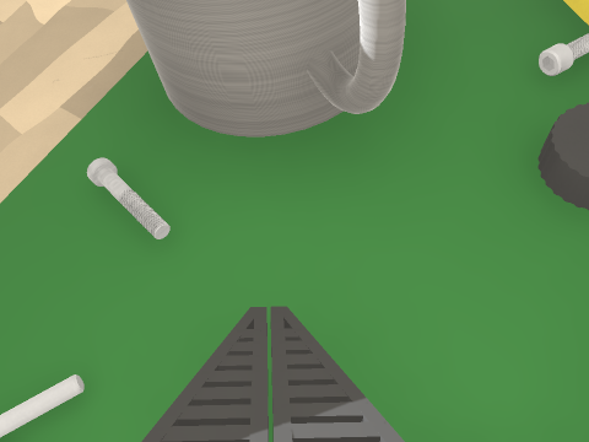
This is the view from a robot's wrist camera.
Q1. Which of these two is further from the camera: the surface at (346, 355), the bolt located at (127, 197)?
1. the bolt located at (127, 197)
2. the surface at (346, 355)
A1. 1

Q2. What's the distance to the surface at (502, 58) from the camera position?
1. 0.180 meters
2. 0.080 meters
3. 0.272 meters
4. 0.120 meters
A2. 1

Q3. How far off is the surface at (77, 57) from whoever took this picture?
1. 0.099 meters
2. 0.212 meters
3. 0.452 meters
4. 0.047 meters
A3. 2

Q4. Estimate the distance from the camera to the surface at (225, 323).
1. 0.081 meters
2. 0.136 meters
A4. 2

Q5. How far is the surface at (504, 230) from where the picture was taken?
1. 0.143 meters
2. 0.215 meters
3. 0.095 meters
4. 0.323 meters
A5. 1

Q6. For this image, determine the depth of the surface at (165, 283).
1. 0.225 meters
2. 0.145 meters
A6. 2

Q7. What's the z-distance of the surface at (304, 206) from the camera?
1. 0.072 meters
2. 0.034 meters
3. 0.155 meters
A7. 3

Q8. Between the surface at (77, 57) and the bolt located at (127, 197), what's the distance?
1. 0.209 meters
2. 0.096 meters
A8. 2

